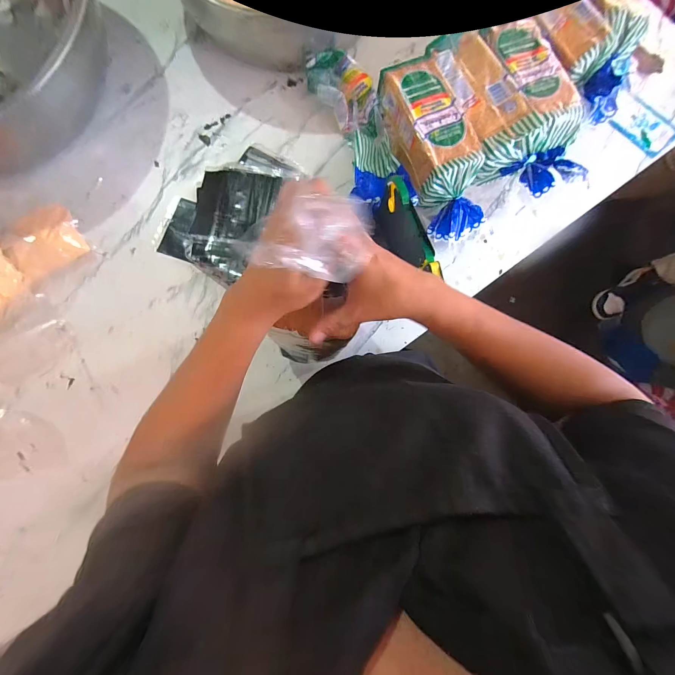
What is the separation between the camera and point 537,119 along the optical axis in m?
0.55

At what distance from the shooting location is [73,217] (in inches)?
23.17

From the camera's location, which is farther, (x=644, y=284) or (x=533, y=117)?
(x=644, y=284)

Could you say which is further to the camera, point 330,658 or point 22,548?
point 22,548

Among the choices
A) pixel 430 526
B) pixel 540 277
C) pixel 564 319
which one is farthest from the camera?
pixel 540 277

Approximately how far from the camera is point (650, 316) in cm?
113.9

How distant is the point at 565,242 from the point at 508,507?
1.89 m

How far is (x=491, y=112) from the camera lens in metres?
0.56

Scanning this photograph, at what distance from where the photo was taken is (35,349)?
550 mm

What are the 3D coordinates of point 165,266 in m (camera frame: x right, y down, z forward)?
(-0.345, -0.143, 0.594)

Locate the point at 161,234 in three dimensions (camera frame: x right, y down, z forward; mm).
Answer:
(-363, -212, 609)

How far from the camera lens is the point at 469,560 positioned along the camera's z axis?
14.5 centimetres

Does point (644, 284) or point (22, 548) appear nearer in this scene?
point (22, 548)

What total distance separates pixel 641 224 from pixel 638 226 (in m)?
0.01

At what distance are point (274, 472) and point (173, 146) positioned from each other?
28.63 inches

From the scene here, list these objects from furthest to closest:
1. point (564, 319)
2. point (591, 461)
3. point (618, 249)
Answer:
point (564, 319) → point (618, 249) → point (591, 461)

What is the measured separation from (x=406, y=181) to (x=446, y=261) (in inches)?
7.17

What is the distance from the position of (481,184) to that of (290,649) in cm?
77.6

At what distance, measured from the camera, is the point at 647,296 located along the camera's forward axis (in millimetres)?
1113

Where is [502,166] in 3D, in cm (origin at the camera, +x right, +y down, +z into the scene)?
(32.9, -34.1, 58.9)

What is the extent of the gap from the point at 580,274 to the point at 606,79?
1116 mm

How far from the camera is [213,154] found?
640mm

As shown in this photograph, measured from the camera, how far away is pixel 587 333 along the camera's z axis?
1387 mm
